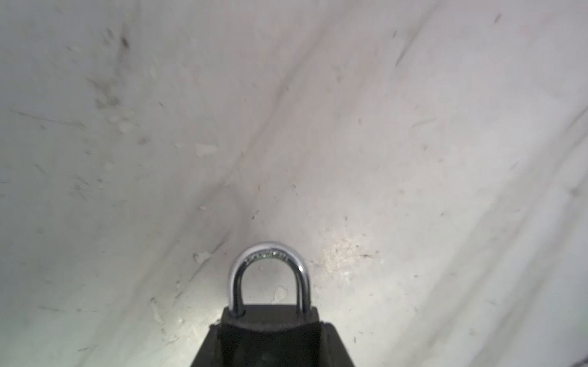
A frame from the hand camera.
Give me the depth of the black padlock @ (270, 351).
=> 8.3 centimeters
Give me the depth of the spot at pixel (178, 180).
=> 12.1 centimeters
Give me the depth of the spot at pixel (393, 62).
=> 13.0 centimeters
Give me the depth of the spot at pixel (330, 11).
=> 12.4 centimeters
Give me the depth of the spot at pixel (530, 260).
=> 14.8 centimeters
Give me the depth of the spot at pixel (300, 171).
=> 12.8 centimeters
